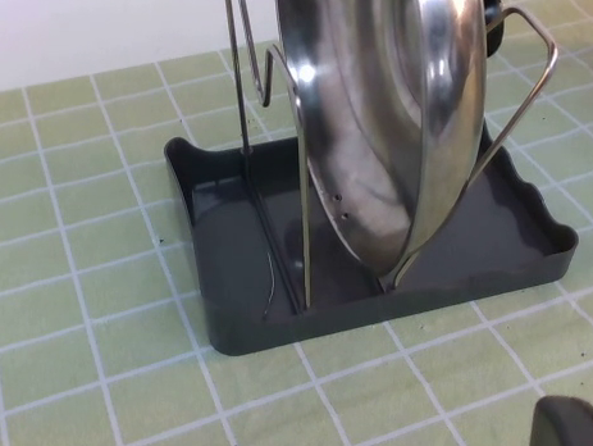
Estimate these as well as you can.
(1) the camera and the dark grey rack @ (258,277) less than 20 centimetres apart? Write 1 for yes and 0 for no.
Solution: 0
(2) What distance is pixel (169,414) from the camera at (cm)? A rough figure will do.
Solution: 36 centimetres
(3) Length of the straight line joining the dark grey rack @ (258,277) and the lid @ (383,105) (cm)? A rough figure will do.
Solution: 12 centimetres
